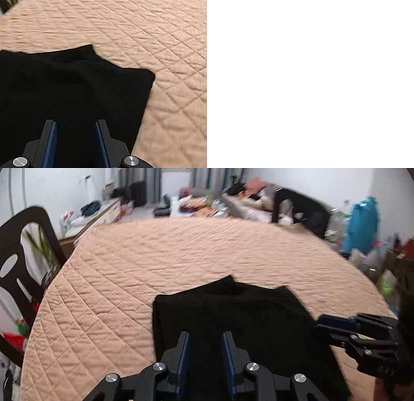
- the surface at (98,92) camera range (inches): 7
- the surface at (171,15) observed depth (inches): 13
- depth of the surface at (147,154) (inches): 6
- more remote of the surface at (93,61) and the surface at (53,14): surface at (53,14)
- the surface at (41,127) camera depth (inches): 6
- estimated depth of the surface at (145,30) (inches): 12
